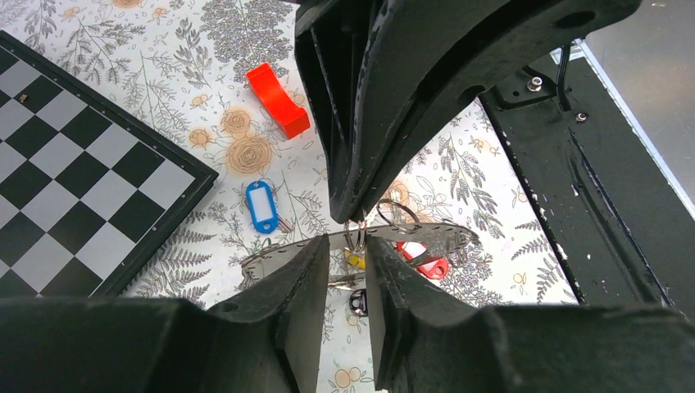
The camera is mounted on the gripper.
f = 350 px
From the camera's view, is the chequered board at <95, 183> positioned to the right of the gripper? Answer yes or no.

no

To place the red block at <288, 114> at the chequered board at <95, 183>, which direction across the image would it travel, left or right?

left

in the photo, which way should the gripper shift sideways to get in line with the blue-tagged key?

left

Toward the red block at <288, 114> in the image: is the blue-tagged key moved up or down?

up

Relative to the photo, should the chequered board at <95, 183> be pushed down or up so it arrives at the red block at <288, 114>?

up

